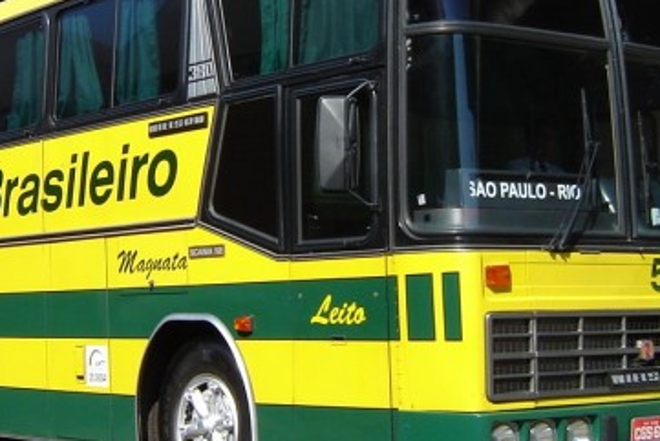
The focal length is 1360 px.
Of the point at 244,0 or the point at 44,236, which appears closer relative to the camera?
the point at 244,0

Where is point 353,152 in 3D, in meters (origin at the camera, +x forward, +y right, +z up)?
(7.14, 0.12, 0.35)

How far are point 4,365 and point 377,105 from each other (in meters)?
4.52

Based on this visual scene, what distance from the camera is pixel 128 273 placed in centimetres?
899

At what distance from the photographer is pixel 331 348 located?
7427mm

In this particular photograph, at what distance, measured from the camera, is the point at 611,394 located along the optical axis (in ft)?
23.9

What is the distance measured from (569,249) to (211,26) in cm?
276

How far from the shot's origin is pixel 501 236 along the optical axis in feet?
22.6

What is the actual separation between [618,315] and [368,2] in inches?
84.2

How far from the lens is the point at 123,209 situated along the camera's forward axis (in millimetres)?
9049

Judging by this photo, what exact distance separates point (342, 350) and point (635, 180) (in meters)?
1.86

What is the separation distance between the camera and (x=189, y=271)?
8449mm

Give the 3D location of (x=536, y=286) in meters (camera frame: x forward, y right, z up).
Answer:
(6.99, 1.04, -0.33)

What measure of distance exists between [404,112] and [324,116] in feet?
1.53

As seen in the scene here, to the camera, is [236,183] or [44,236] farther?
[44,236]

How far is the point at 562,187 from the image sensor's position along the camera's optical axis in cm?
725

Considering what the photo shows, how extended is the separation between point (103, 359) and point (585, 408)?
3530mm

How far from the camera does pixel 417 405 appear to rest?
6893 mm

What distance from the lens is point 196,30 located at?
8.61 meters

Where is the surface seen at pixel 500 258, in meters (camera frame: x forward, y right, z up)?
(6.84, 0.84, -0.19)

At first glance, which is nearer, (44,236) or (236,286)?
(236,286)
